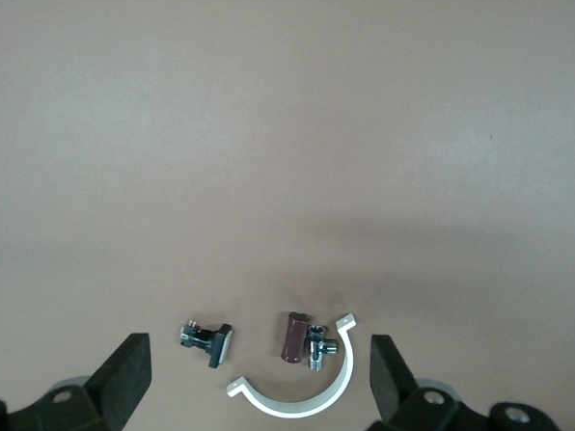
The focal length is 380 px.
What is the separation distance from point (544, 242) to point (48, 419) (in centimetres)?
59.8

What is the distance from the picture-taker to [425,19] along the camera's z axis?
0.476 metres

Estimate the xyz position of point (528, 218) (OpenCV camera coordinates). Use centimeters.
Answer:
(33.2, 0.4, 51.5)

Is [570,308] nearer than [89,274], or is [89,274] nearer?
[89,274]

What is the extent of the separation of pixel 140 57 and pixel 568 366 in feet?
2.400

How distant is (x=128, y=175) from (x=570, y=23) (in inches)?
23.87

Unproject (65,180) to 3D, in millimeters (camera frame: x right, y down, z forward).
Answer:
(-288, -45, 478)

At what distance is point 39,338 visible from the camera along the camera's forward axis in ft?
1.644

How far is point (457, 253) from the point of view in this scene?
0.516 meters

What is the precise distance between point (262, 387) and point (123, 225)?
29.4 centimetres

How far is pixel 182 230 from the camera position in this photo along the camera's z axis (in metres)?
0.493

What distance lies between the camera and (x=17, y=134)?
46.8 cm

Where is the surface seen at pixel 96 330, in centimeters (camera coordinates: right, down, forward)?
(-26.0, 15.6, 50.4)

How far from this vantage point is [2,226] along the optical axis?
48.1cm

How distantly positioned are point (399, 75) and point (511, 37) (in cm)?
15.5

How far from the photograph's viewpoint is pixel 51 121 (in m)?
0.468

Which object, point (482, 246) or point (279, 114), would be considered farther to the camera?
point (482, 246)

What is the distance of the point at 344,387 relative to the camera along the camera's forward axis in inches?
19.90

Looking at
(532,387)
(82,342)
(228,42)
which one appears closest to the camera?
(228,42)

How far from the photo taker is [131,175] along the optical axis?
1.578 feet

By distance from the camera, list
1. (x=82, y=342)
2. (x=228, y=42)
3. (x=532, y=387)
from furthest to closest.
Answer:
(x=532, y=387) > (x=82, y=342) > (x=228, y=42)

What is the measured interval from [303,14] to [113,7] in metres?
0.235

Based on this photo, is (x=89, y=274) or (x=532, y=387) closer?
(x=89, y=274)
